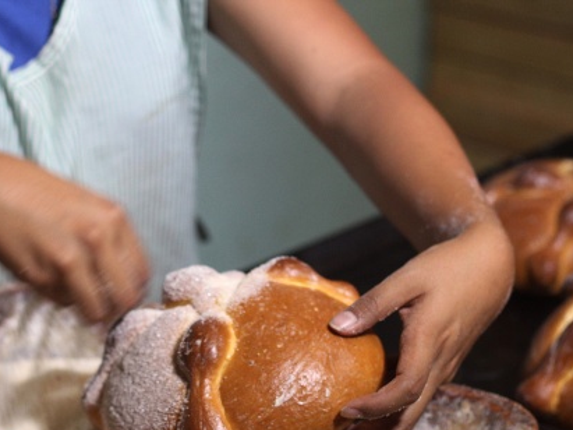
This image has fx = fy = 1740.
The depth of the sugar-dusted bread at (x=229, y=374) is 939 mm.
